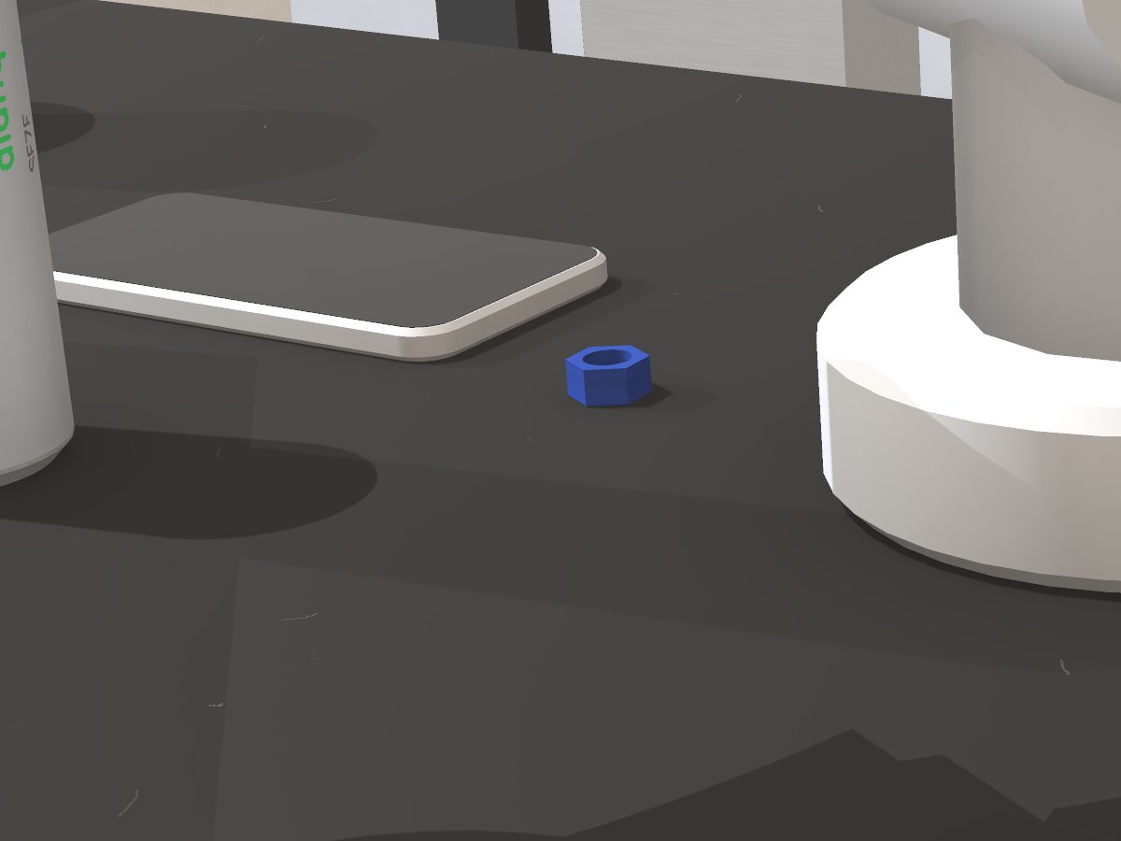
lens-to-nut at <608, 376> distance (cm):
66.2
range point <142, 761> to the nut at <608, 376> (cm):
18.3
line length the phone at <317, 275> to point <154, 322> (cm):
4.2
